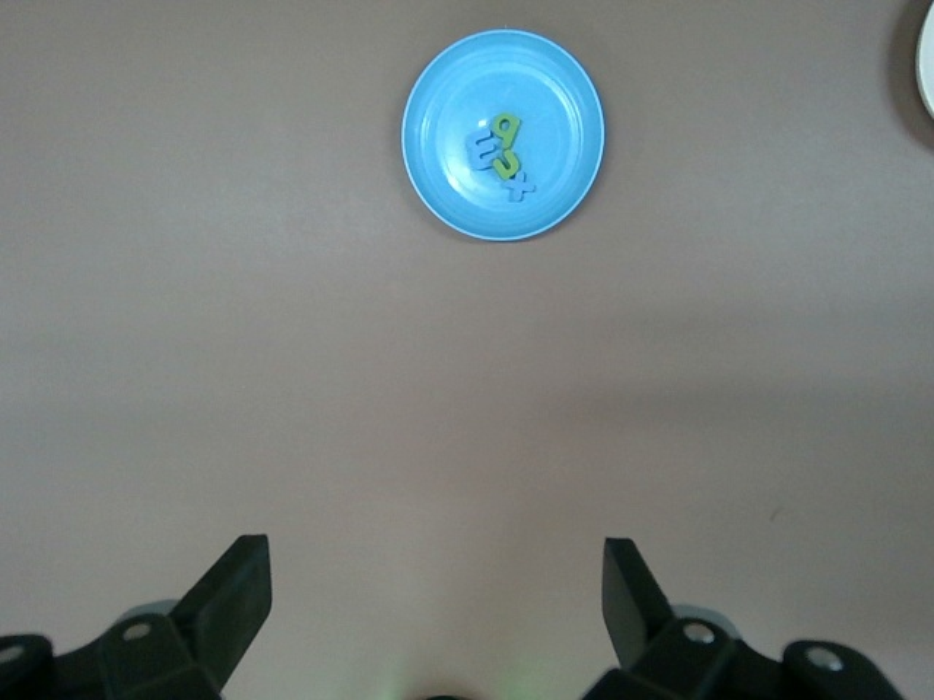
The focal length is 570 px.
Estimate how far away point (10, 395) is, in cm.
65.4
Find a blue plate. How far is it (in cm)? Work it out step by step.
Position in the image: (504, 115)
Edges: (502, 29), (502, 239)
Span in the image = 239 - 29 = 210 px
Actual span ≈ 19.8 cm
Depth = focal length * actual span / span in the image = 570 * 19.8 / 210 = 53.7 cm
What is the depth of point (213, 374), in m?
0.64
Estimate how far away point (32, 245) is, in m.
0.62
